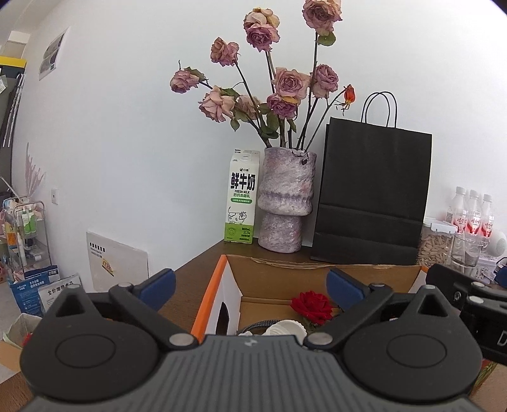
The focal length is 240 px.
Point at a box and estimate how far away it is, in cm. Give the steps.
Pixel: (243, 172)
Edges: (237, 242), (246, 149)
Size in the image = √((246 - 237)² + (242 - 149)²) = 93 px
Physical size ≈ 23.1 cm
Distance from the camera = focal length · physical size / size in the image = 240 · 23.1 / 93 = 59.6 cm
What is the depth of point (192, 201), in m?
0.732
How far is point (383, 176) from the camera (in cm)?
46.0
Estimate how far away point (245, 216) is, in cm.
58.3
